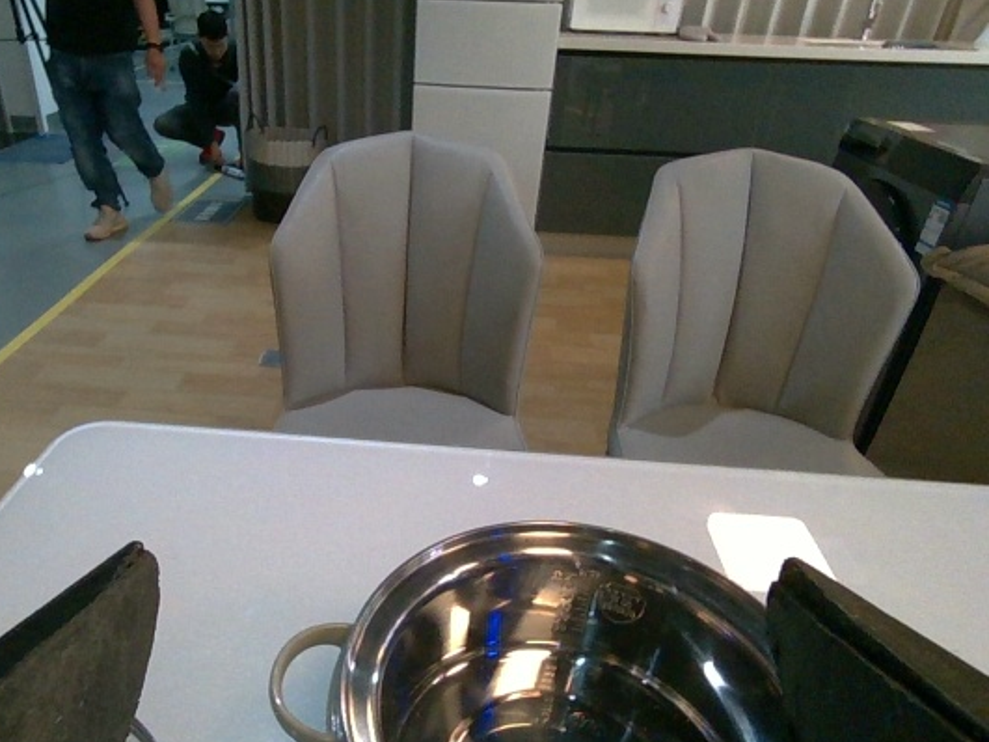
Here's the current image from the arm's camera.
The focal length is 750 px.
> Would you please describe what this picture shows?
A shiny metal pot sits on a white table between two dark gripper fingers, with two upholstered chairs, a kitchen area and two people in the background.
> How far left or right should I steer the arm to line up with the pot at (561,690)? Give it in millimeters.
right 96
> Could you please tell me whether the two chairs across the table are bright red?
No, the two chairs are not bright red; they are a greyish beige.
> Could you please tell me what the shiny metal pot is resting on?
The shiny metal pot is on the white table.
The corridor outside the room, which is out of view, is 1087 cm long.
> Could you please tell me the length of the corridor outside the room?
1087 cm
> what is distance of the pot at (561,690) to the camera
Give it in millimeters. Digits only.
454
